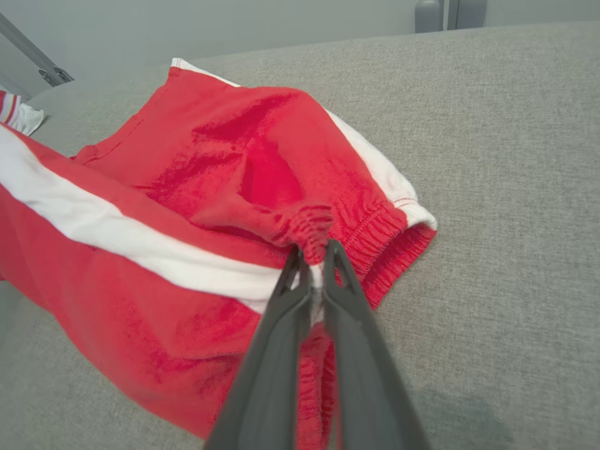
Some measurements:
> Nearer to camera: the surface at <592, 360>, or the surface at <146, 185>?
The surface at <592, 360>
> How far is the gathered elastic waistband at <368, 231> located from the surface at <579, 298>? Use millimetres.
97 millimeters
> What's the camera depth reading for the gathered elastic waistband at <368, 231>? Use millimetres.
145 millimeters
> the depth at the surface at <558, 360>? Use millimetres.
123 millimeters
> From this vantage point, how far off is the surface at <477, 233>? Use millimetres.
156 millimeters
